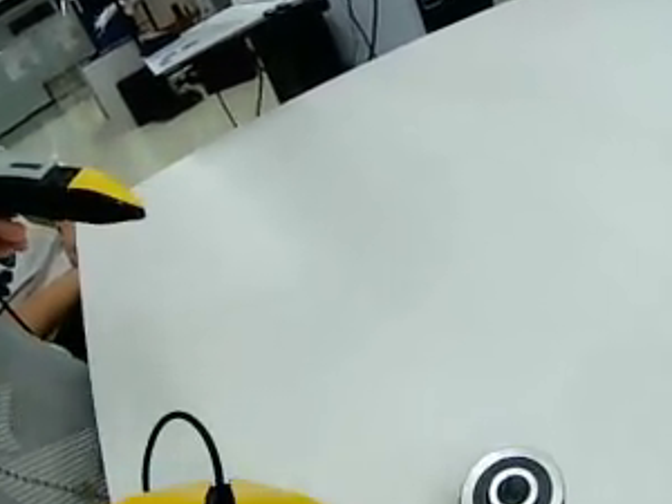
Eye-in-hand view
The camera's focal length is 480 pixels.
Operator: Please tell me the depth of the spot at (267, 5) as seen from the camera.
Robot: 68.9 centimetres
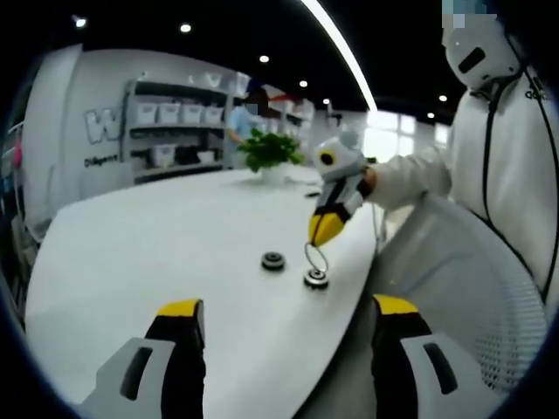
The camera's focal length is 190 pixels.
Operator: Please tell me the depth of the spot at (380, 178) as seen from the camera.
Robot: 29.3 centimetres
